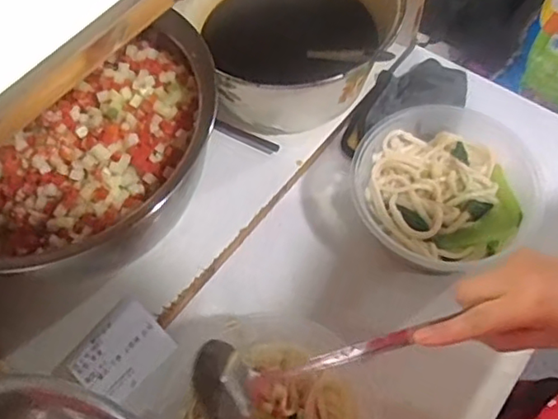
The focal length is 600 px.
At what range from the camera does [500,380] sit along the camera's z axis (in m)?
0.54

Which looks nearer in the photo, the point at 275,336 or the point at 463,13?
the point at 275,336

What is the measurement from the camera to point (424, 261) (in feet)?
1.75

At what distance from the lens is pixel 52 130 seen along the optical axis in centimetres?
52.6

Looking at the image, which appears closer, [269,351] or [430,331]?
[430,331]

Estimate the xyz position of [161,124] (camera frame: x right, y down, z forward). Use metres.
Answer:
(-0.106, -0.078, 0.534)

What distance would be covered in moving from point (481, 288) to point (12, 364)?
1.377ft

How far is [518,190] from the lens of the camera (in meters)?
0.56

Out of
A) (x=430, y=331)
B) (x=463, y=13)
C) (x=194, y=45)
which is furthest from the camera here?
(x=463, y=13)

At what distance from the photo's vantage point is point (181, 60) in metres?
0.56

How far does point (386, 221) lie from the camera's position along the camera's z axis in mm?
561

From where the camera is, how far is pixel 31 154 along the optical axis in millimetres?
518

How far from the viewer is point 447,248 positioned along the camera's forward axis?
0.55m

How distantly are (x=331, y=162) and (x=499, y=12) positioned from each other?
45.20 inches

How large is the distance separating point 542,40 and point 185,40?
3.920 feet

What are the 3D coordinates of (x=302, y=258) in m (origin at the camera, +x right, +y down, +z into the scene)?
(0.023, 0.047, 0.608)

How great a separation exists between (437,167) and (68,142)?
13.64 inches

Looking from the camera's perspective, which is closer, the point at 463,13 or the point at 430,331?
the point at 430,331

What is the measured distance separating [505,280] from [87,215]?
1.084 feet

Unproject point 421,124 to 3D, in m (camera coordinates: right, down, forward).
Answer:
(0.142, -0.086, 0.593)

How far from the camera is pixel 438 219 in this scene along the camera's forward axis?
0.56 meters

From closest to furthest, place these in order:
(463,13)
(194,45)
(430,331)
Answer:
(430,331), (194,45), (463,13)

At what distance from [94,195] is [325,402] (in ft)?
0.82
